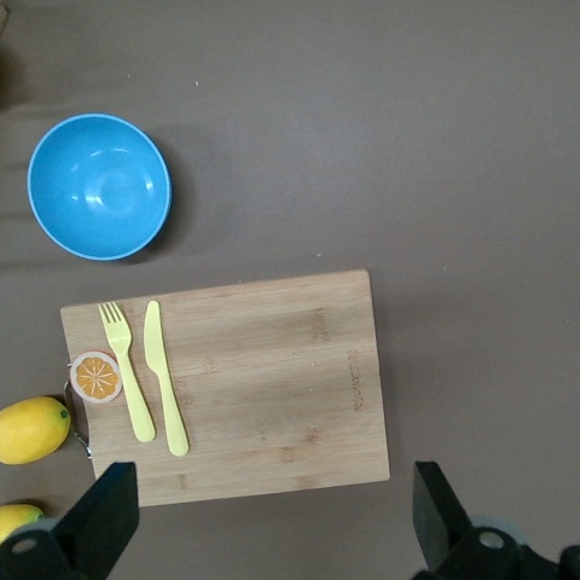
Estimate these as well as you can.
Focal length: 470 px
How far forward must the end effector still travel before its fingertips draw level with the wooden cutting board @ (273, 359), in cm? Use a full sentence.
Along the gripper's pointing direction, the wooden cutting board @ (273, 359) lies ahead of the fingertips by 33.7 cm.
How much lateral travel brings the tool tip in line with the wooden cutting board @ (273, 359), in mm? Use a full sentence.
Measured sideways from the fingers, the position of the wooden cutting board @ (273, 359) is 25 mm to the left.
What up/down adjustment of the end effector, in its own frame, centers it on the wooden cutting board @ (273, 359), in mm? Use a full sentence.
The up/down move of the end effector in its own frame that lines it up with the wooden cutting board @ (273, 359) is 36 mm down.
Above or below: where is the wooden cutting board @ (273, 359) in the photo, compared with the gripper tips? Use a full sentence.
The wooden cutting board @ (273, 359) appears above the gripper tips in the photo.
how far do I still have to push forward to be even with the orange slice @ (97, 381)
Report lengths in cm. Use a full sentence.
The approach-axis offset between the TCP and the orange slice @ (97, 381) is 33.6 cm.
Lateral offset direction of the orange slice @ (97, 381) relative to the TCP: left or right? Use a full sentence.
For alignment with the orange slice @ (97, 381), the direction of travel is left.
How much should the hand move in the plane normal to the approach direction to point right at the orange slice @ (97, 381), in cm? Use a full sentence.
The sideways and vertical offset from the gripper's axis to the orange slice @ (97, 381) is 21.6 cm to the left and 6.0 cm down.
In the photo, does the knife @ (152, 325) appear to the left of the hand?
Yes.
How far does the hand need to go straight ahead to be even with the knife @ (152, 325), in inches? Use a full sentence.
The remaining forward travel before the fingers are even with the knife @ (152, 325) is 13.1 in.
